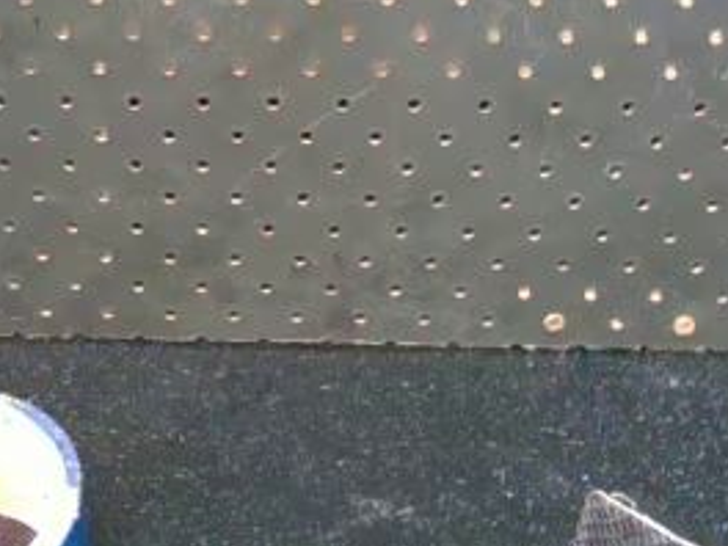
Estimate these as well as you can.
1. please estimate depth for the point at 641,130
Tell me briefly.
It's 36.2 cm away.
2. please estimate depth for the point at 370,153
Tell me briefly.
It's 34.9 cm away.
3. please estimate depth for the point at 122,351
Tell me briefly.
It's 36.8 cm away.
4. please estimate depth for the point at 450,119
Tell me briefly.
It's 34.8 cm away.
